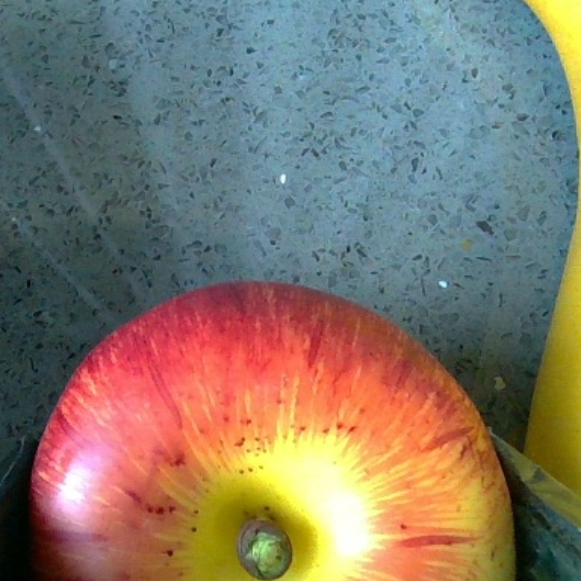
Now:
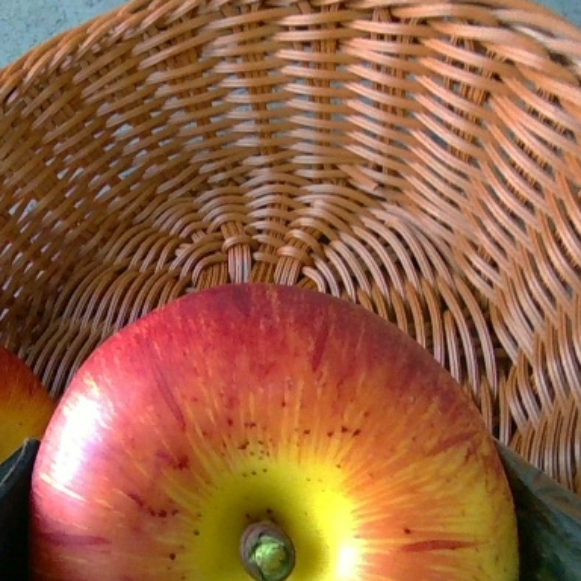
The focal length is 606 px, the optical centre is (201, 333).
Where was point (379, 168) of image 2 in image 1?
out of view
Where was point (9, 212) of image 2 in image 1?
out of view
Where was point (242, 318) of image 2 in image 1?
moved
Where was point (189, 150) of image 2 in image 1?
out of view
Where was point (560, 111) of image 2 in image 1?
out of view
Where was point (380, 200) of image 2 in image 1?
out of view
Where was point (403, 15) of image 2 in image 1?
out of view
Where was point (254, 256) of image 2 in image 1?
out of view
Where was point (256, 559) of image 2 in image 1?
moved
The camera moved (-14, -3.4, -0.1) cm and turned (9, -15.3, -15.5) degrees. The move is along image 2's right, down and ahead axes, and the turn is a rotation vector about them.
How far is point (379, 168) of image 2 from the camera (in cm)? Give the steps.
Match in image 1: out of view, so can't triangulate
Estimated depth ≈ 20.2 cm
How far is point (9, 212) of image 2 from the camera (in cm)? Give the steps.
Match in image 1: out of view, so can't triangulate
Estimated depth ≈ 21.1 cm
